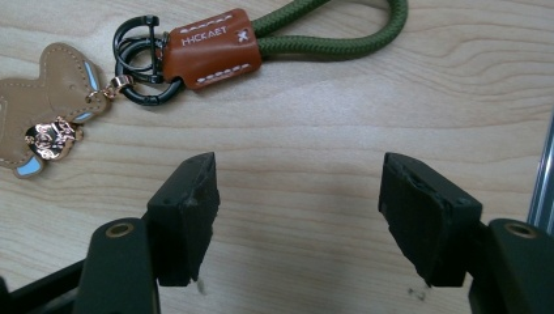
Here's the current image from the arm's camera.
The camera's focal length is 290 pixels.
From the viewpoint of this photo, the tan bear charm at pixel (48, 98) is 11.5 centimetres away.
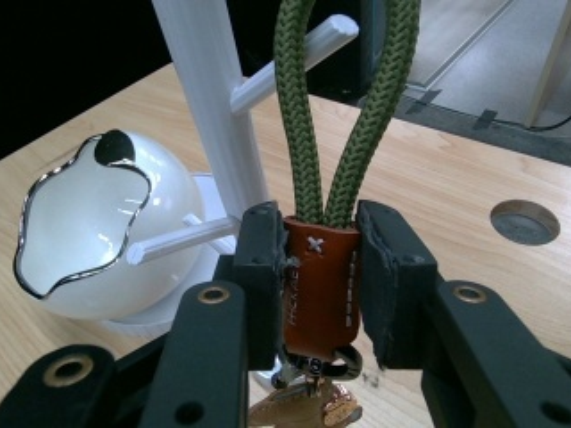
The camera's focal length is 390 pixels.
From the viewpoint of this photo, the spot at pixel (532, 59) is 173.3 centimetres away.
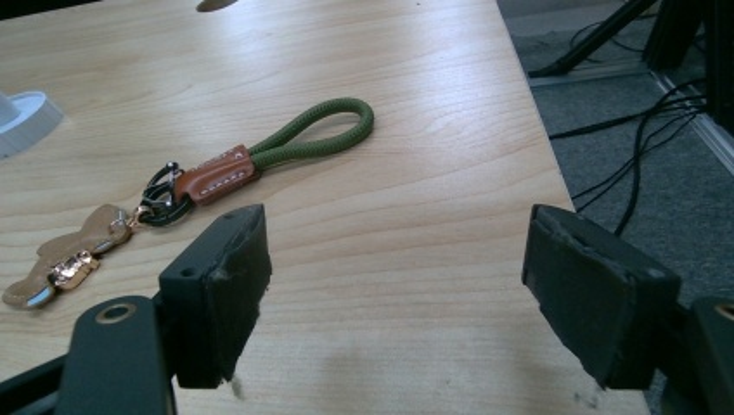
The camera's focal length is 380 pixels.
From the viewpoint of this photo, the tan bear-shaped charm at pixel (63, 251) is 17.4 centimetres away.
